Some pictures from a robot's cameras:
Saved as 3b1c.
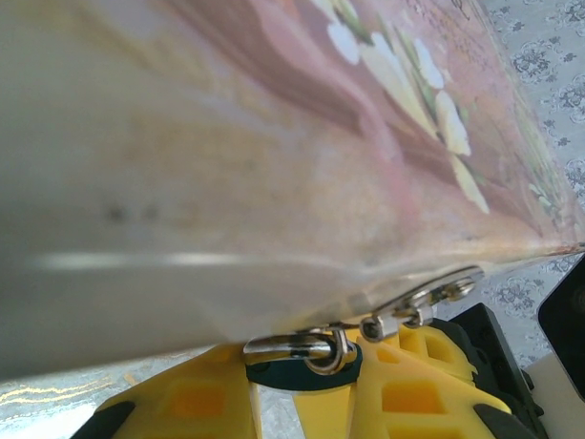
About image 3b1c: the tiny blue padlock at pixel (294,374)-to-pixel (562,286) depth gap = 5.7 cm
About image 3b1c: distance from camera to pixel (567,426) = 13.8 cm
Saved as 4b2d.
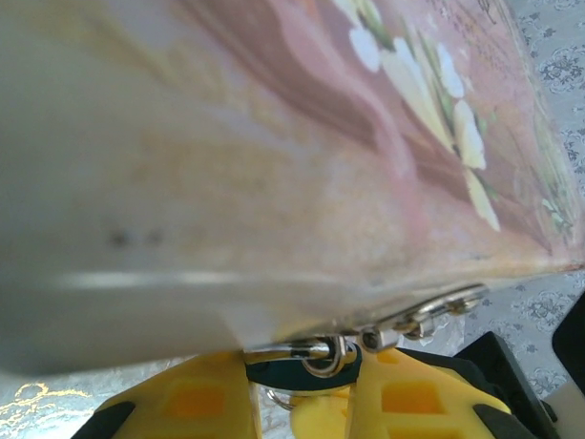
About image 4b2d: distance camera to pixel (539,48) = 54.2 cm
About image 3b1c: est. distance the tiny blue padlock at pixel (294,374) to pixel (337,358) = 1.0 cm
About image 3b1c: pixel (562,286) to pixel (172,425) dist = 13.8 cm
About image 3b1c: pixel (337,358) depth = 7.2 cm
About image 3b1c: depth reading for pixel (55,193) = 3.6 cm
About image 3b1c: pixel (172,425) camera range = 5.7 cm
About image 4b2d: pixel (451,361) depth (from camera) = 13.9 cm
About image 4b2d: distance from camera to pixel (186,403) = 6.3 cm
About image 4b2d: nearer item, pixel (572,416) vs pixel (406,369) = pixel (406,369)
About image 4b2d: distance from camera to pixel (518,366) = 15.3 cm
